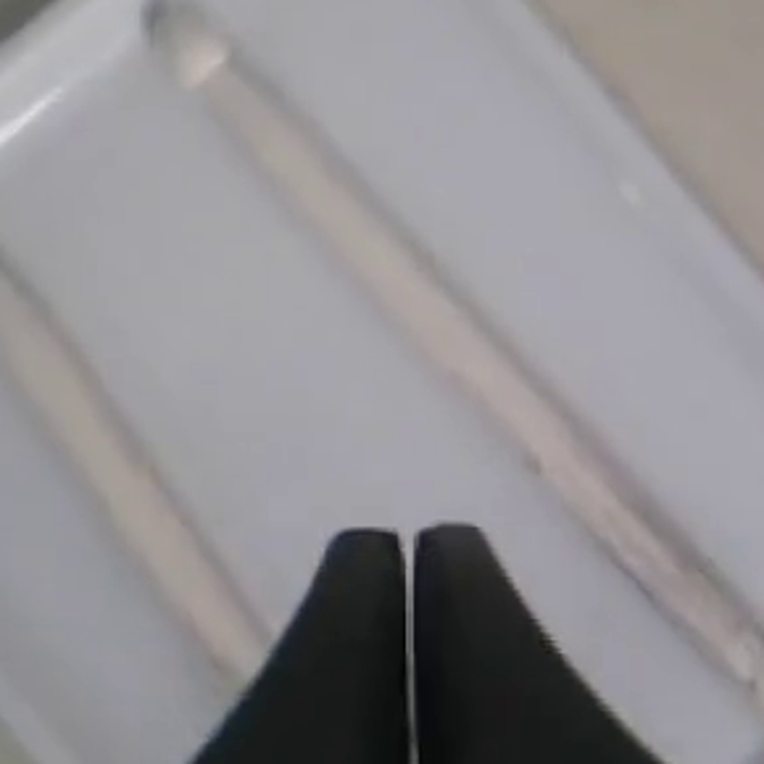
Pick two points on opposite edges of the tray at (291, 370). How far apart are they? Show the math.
Real span ≈ 20.5 cm
Edge pixels: (22, 744), (682, 186)
Span in the image = sqrt((682 - 22)^2 + (744 - 186)^2) = 864 px
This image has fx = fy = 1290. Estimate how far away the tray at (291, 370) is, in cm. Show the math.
Depth = focal length * real span / span in the image = 1290 * 20.5 / 864 = 30.6 cm
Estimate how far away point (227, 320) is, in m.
0.312
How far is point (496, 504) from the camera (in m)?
0.314
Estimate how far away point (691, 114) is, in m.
0.329
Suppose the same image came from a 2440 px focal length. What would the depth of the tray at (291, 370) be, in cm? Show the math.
Depth = focal length * real span / span in the image = 2440 * 20.5 / 864 = 57.9 cm
